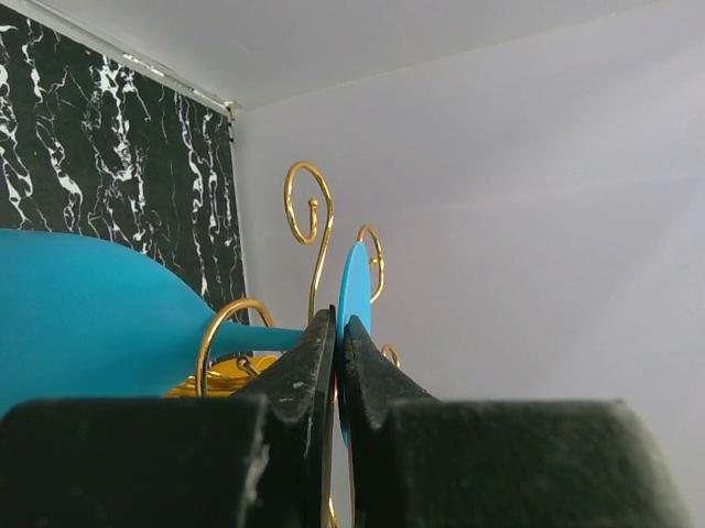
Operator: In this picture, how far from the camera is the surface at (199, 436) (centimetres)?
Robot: About 3.2 cm
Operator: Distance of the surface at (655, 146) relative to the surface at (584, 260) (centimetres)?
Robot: About 17.6 cm
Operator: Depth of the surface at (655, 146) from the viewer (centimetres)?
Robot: About 57.5 cm
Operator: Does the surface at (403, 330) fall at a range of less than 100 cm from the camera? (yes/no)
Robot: Yes
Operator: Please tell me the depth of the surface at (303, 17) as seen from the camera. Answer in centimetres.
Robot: About 57.3 cm
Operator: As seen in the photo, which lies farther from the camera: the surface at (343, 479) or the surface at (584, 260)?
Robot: The surface at (343, 479)
